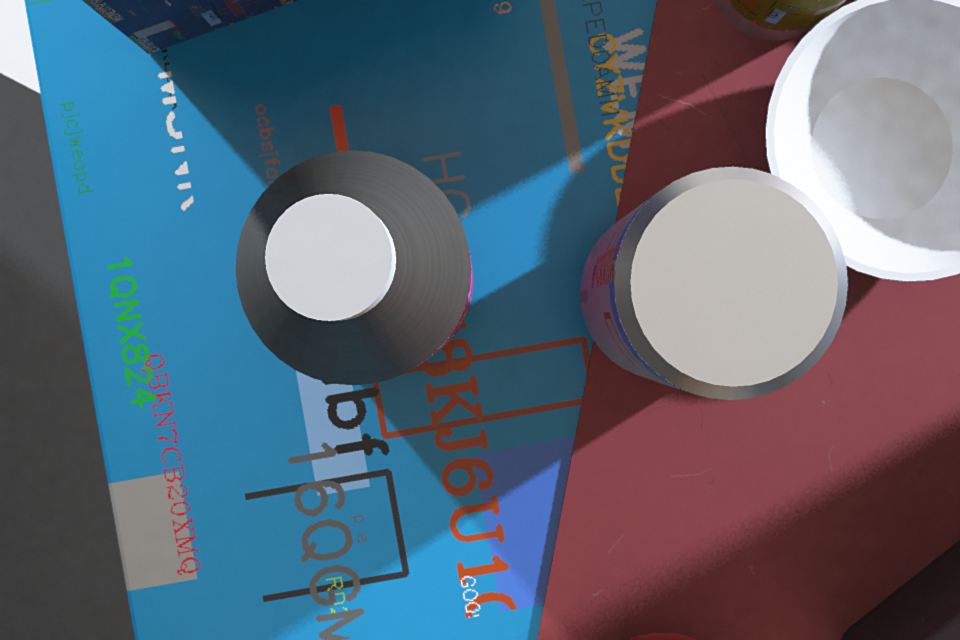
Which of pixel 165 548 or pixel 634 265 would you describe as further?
pixel 165 548

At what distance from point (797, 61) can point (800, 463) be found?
15.1 centimetres

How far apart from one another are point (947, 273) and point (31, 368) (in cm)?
78.6

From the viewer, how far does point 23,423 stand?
3.105 ft

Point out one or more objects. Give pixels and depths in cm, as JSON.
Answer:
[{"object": "can", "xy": [718, 285], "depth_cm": 32.8}, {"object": "bottle", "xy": [354, 268], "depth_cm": 27.7}]

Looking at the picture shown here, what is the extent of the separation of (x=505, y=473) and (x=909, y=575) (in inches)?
6.28

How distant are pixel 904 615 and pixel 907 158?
0.17 m

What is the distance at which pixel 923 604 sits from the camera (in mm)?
388

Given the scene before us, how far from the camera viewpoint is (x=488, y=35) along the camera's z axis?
0.45m

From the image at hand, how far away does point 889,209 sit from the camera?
1.464ft

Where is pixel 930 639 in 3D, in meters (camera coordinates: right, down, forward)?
(0.129, 0.091, 0.336)

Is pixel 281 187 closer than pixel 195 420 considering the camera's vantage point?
Yes

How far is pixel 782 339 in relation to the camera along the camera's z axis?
328 millimetres

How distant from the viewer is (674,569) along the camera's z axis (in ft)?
1.48

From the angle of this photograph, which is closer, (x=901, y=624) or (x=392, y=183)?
(x=392, y=183)

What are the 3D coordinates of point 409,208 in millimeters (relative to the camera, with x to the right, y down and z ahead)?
(-19, -30, 312)

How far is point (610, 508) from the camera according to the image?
1.476 ft

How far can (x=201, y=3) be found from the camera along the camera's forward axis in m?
0.42
